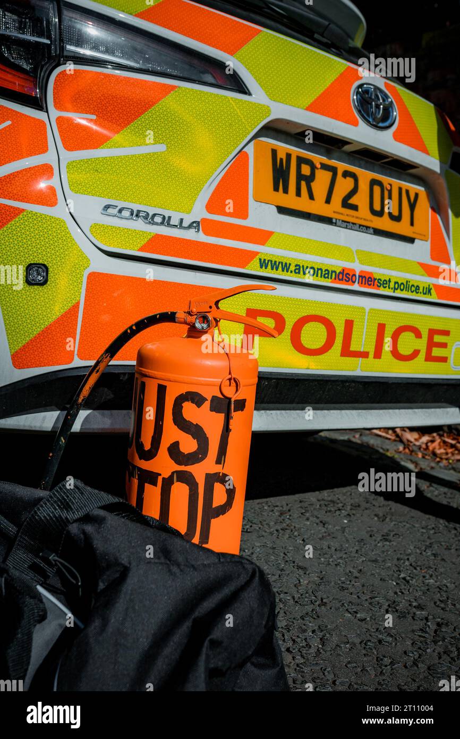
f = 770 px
The fire extinguisher is at a depth of 109.3 cm.
In the real world, the longest dimension of the extinguisher lever at <225, 315> is about 13.4 cm.
Measured from the camera, the farther of the yellow licence plate and the extinguisher hose is the yellow licence plate.
Measured from the camera, the extinguisher lever at <225, 315> is 112.6 cm away.
